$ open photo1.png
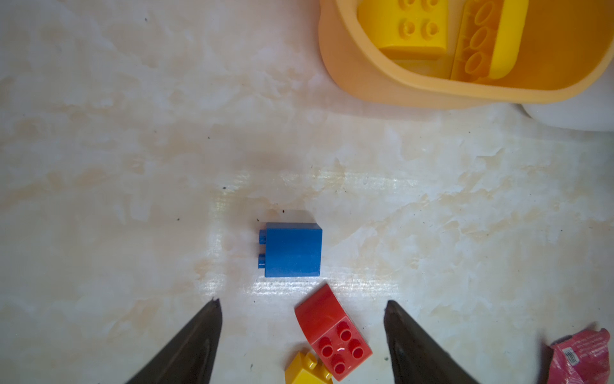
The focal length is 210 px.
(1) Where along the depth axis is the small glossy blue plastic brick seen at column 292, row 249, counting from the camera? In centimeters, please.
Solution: 14.6 centimeters
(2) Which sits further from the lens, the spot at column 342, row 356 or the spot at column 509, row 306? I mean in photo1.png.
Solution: the spot at column 509, row 306
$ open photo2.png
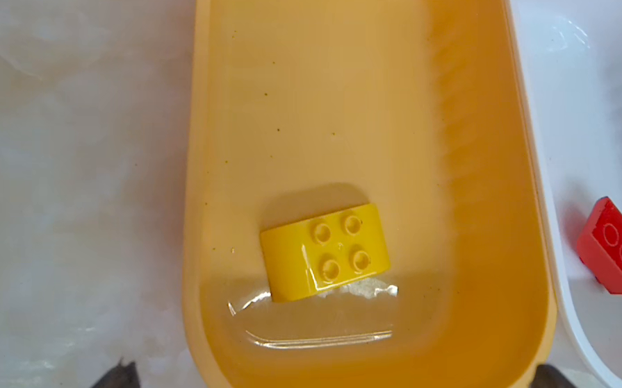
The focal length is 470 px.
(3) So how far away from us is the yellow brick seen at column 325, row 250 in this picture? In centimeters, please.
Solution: 22.7 centimeters
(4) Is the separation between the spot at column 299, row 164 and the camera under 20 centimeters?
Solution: no
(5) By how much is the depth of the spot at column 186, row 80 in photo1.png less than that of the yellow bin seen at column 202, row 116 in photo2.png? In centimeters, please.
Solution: 3.2 centimeters
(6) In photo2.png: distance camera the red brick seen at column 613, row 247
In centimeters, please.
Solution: 28.9 centimeters
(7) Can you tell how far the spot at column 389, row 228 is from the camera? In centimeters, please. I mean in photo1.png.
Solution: 17.3 centimeters
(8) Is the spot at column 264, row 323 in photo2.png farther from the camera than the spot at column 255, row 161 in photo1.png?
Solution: yes
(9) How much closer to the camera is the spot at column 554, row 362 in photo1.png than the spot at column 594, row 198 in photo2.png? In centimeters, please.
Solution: 11.7 centimeters
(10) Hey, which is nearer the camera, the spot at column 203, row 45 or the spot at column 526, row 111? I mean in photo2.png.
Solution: the spot at column 203, row 45
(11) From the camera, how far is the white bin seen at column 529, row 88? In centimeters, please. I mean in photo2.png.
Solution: 22.5 centimeters
